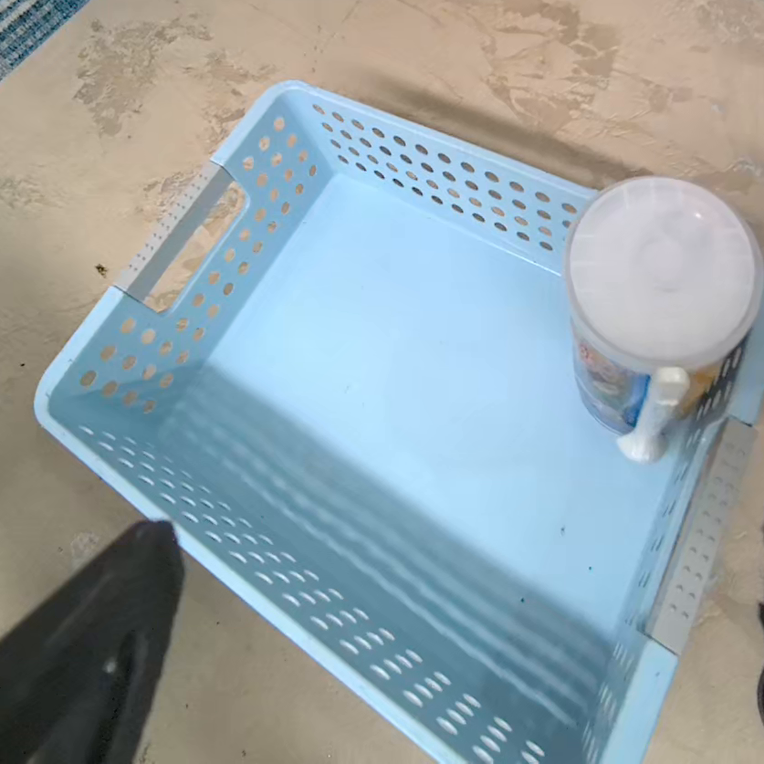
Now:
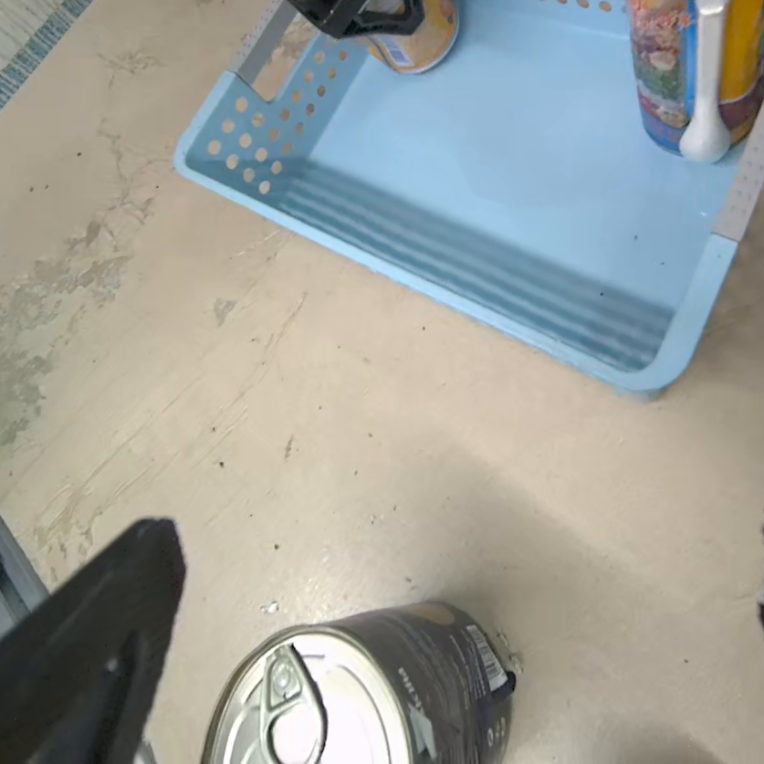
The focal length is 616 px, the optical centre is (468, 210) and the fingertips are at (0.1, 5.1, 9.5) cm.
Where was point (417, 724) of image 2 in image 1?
out of view
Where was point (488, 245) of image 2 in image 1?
[399, 512]
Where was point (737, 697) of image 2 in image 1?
out of view
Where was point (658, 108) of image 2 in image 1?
[597, 405]
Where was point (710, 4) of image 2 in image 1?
[665, 398]
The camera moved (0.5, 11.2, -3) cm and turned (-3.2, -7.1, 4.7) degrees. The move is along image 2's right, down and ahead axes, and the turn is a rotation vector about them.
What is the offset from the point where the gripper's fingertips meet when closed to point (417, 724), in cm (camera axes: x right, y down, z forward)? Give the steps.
Same point in image 1: out of view, so can't triangulate
Depth by eye: about 18.8 cm
Right of the camera: about -1.5 cm
Down from the camera: about 14.7 cm
Offset = (right, down, depth) - fingertips = (-1.5, 14.7, 18.8) - (0.1, 5.1, 9.5) = (-1.6, 9.6, 9.3) cm
Between the fingers? no
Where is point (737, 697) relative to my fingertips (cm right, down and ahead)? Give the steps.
Same point in image 1: out of view, so can't triangulate
Depth by eye: about 24.5 cm
Right of the camera: about 10.8 cm
Down from the camera: about 18.1 cm
Offset = (right, down, depth) - fingertips = (10.8, 18.1, 24.5) - (0.1, 5.1, 9.5) = (10.7, 13.0, 15.0) cm
Between the fingers? no
